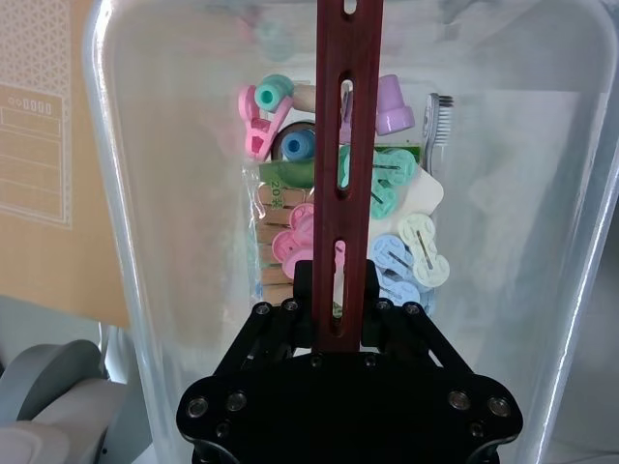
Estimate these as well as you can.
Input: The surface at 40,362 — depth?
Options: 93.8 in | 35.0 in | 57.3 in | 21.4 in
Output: 21.4 in
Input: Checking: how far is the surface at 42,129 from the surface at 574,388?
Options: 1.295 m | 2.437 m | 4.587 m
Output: 1.295 m
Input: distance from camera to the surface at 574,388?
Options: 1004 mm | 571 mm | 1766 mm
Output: 1004 mm
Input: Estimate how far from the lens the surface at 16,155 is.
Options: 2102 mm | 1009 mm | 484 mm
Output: 484 mm
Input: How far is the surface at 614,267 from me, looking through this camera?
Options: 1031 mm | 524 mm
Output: 1031 mm
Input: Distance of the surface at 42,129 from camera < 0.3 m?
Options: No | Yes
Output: No
